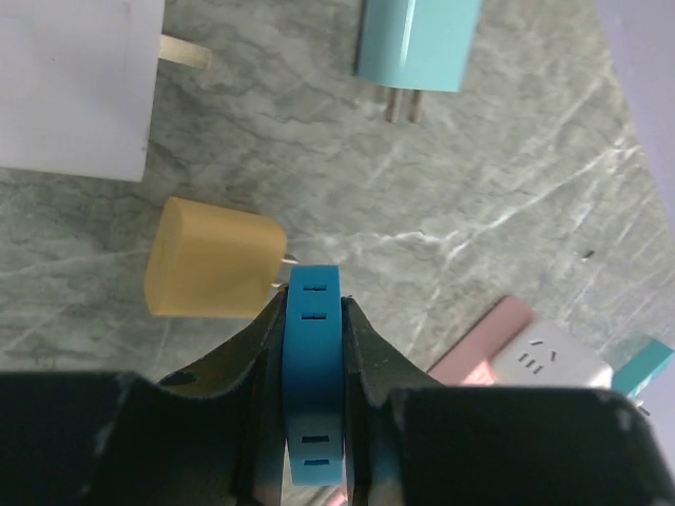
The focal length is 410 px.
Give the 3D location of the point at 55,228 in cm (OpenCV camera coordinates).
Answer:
(-9.7, -1.0, 14.1)

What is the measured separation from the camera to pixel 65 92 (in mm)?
99

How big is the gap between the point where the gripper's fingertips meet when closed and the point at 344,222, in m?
0.07

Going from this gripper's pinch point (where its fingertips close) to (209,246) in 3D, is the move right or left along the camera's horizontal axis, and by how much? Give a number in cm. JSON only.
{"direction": "left", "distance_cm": 3.9}

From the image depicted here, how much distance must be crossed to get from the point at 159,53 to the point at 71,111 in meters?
0.03

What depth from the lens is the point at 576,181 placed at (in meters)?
0.31

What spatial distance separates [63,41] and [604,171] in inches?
13.97

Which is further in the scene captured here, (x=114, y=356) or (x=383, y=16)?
(x=114, y=356)

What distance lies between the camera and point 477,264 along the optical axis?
28.9cm

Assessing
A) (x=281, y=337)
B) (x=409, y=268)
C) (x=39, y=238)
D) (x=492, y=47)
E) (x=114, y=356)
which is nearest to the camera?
(x=281, y=337)

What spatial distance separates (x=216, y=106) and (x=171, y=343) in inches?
4.22

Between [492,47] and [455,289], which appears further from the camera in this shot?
[455,289]

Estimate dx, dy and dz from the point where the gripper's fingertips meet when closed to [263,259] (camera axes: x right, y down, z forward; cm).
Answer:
(-2.2, -1.6, 1.0)

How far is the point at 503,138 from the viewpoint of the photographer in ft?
0.79

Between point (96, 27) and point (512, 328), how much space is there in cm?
30.7

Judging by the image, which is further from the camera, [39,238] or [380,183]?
[380,183]

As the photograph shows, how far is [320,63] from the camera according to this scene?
0.531 feet

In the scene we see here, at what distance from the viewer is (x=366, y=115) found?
7.25 inches

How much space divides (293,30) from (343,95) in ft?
0.11

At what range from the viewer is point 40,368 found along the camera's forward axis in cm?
16.3

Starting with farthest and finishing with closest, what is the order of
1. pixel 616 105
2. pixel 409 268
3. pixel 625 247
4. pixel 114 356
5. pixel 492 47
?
pixel 625 247 > pixel 616 105 > pixel 409 268 > pixel 492 47 > pixel 114 356

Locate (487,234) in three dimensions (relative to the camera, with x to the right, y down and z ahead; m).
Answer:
(0.103, -0.014, 0.279)

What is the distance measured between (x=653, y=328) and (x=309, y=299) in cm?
73.4

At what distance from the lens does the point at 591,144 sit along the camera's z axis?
11.48 inches

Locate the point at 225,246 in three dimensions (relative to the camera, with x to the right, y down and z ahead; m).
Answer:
(-0.040, -0.003, 0.148)

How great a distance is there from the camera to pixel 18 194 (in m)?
0.13

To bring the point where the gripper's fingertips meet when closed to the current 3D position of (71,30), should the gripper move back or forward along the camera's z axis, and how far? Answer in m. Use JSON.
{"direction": "back", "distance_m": 0.055}
